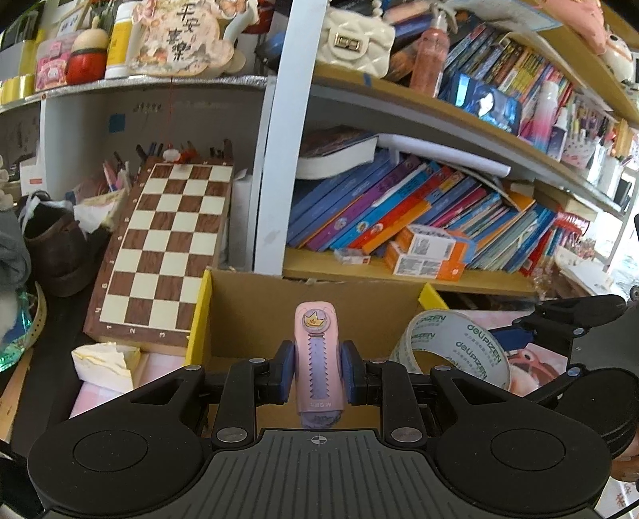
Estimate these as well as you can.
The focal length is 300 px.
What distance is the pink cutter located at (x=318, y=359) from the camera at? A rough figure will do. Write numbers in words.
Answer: One hundred forty-five millimetres
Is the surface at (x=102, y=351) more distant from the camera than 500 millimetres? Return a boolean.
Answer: False
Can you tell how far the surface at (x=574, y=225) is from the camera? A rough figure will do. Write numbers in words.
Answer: Six hundred five millimetres
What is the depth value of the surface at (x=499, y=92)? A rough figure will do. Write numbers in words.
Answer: Three hundred eighty millimetres
